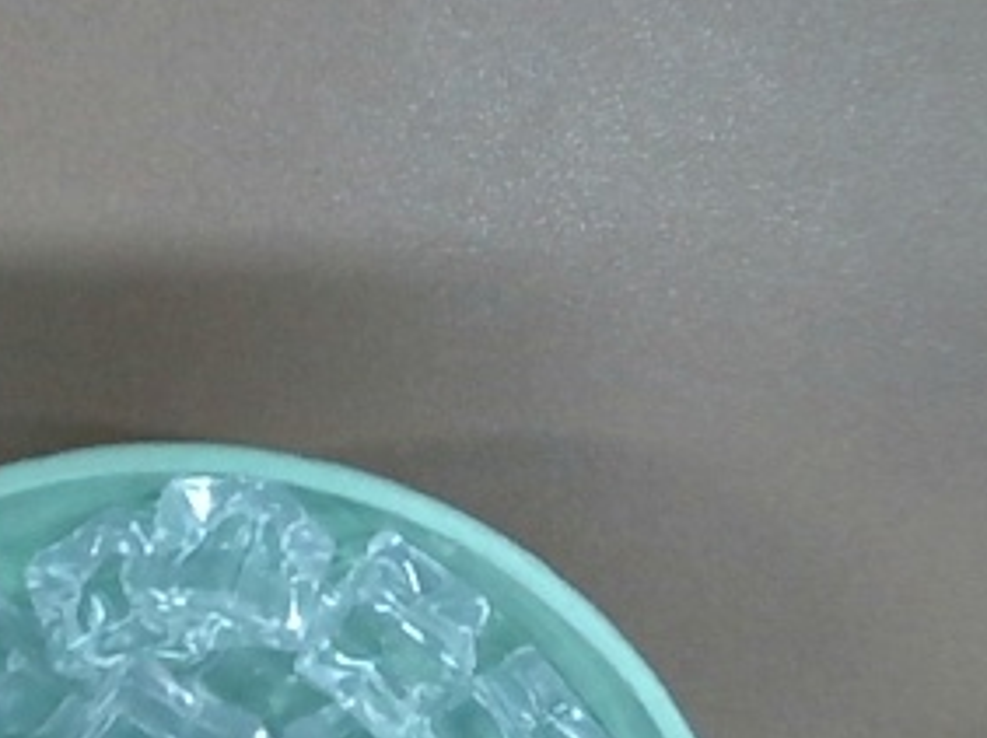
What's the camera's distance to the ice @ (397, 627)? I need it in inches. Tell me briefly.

The depth of the ice @ (397, 627) is 7.2 inches.

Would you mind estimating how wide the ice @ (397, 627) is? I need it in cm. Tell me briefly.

To fit around the ice @ (397, 627), the fingers should spread 2.1 centimetres.

